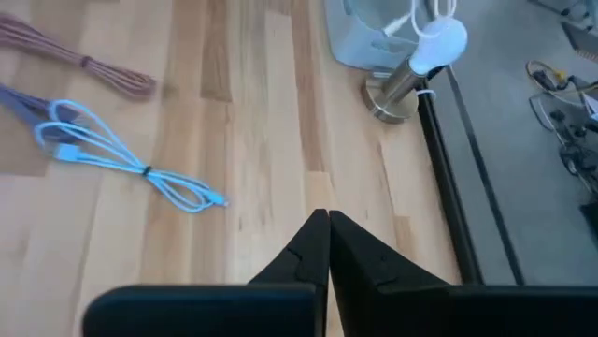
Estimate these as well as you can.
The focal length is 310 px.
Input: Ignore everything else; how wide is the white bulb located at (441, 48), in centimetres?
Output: Maybe 5.5 centimetres.
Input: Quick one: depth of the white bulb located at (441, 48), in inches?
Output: 15.2 inches from the camera.
